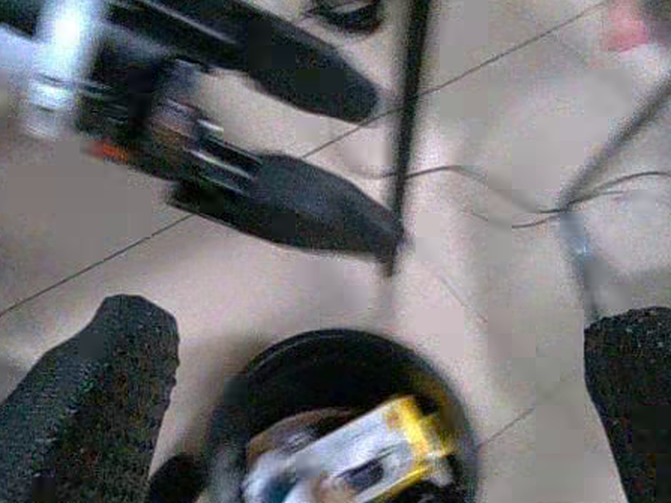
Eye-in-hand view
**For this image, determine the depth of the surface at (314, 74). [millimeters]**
roughly 212 mm

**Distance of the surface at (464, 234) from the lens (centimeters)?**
roughly 95.0 cm

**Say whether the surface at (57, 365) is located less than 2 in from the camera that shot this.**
nope

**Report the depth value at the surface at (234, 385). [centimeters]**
roughly 57.4 cm

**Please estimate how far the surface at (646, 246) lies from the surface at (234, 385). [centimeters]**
roughly 69.7 cm

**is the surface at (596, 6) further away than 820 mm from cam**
yep

